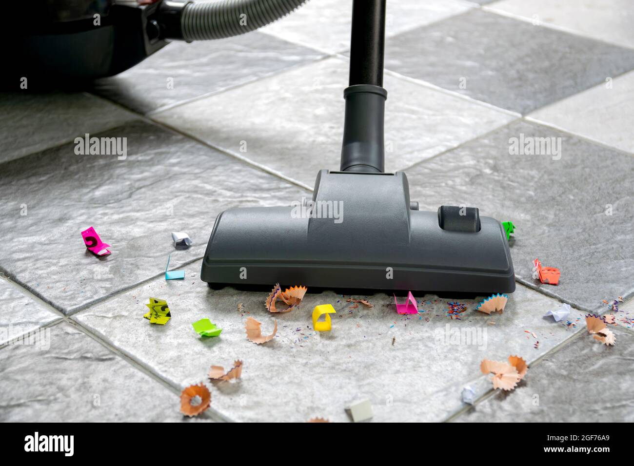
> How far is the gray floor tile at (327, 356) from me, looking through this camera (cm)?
95.8 centimetres
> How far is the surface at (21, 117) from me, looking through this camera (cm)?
140.2 centimetres
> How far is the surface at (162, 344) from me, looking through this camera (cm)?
97.0 centimetres
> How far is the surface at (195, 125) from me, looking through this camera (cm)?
139.5 centimetres
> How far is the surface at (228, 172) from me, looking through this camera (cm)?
127.1 centimetres
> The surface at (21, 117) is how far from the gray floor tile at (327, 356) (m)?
0.623 metres
